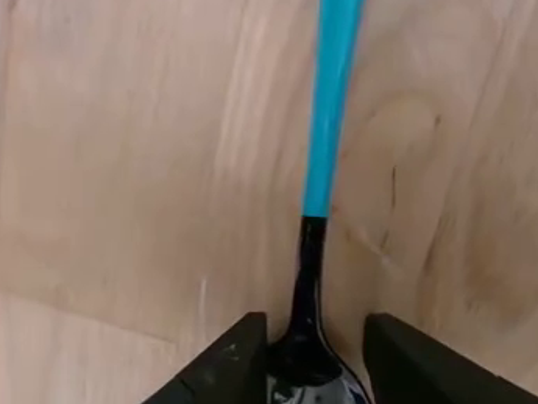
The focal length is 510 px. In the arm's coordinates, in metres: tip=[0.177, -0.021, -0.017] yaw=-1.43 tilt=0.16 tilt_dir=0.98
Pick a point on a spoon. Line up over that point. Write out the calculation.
Spoon: at (328, 153)
Where the gripper would land: (320, 340)
Error right in the picture ≈ 0.001 m
Error up in the picture ≈ 0.040 m
Picture right, in the arm's axes = (cos(yaw), sin(yaw)) = (cos(-1.43), sin(-1.43)) = (0.140, -0.990)
Picture up, in the arm's axes = (-sin(yaw), cos(yaw)) = (0.990, 0.140)
Move = error right × picture right + error up × picture up = 0.001 × (0.140, -0.990) + 0.040 × (0.990, 0.140) = (0.040, 0.005) m
Goal = tip + move = (0.177, -0.021) + (0.040, 0.005) = (0.217, -0.016) m
Distance to move = √(0.040² + 0.005²) = 0.040 m
Lined up to begin with (within 0.02 m)? 0.040 ≥ 0.02, so no
